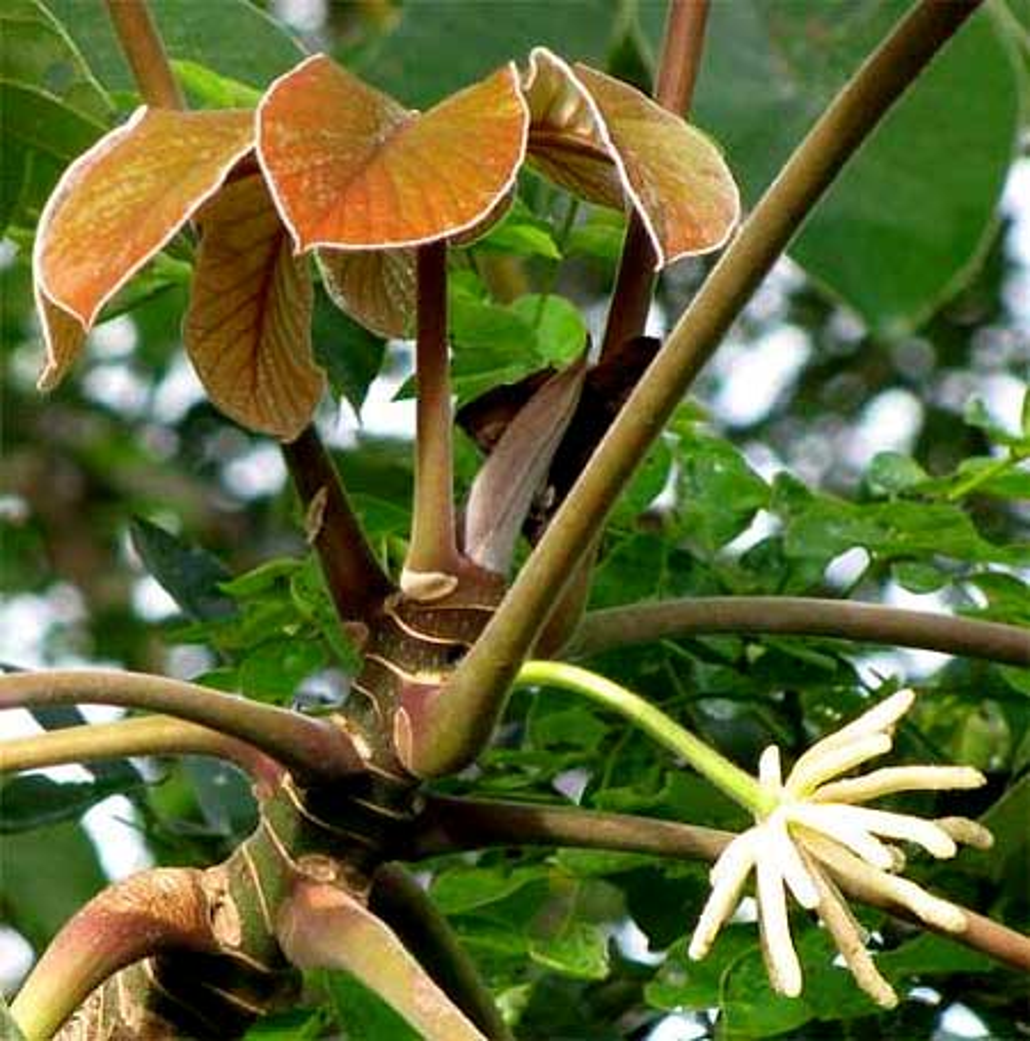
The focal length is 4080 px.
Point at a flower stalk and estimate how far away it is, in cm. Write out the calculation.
Location: (651, 726)
Opposite edges: (527, 662), (770, 799)
Span in pixels = √((770 - 527)² + (799 - 662)²) = 279 px
True span ≈ 8.5 cm
Distance = focal length · true span / span in pixels = 4080 · 8.5 / 279 = 124.3 cm
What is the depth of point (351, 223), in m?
1.145
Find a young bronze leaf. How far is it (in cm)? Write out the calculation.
Location: (385, 159)
Opposite edges: (262, 159), (523, 156)
Span in pixels = √((523 - 262)² + (159 - 156)²) = 261 px
True span ≈ 7.5 cm
Distance = focal length · true span / span in pixels = 4080 · 7.5 / 261 = 117.2 cm
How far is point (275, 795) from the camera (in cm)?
131.4
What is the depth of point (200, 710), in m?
1.235
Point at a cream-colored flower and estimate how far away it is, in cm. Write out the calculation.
Location: (836, 847)
Opposite edges: (701, 957), (914, 694)
Span in pixels = √((914 - 701)² + (957 - 694)²) = 338 px
True span ≈ 10.0 cm
Distance = focal length · true span / span in pixels = 4080 · 10.0 / 338 = 120.7 cm
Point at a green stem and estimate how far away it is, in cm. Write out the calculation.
Location: (433, 440)
Opposite edges: (433, 243), (433, 596)
Span in pixels = 596 - 243 = 353 px
True span ≈ 11.2 cm
Distance = focal length · true span / span in pixels = 4080 · 11.2 / 353 = 129.5 cm
